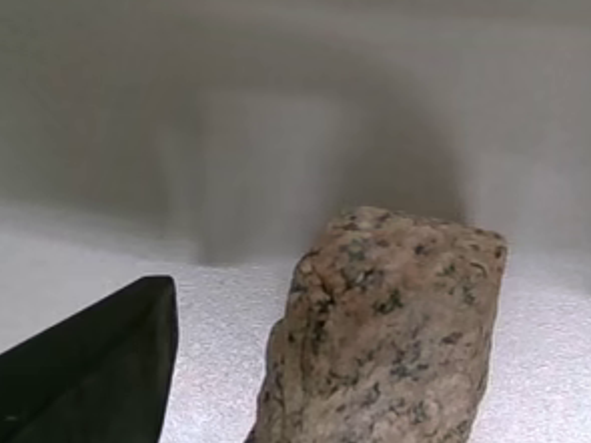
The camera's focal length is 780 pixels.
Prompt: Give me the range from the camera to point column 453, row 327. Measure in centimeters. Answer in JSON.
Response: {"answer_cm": 8.4}

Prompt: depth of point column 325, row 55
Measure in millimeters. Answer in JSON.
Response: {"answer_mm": 110}

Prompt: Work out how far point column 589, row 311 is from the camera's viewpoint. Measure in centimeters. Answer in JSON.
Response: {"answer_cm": 11.6}

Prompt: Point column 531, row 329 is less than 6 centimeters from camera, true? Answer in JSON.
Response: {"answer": false}

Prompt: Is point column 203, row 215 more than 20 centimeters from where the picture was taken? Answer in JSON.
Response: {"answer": false}

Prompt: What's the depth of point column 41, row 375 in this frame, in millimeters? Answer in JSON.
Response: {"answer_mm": 76}

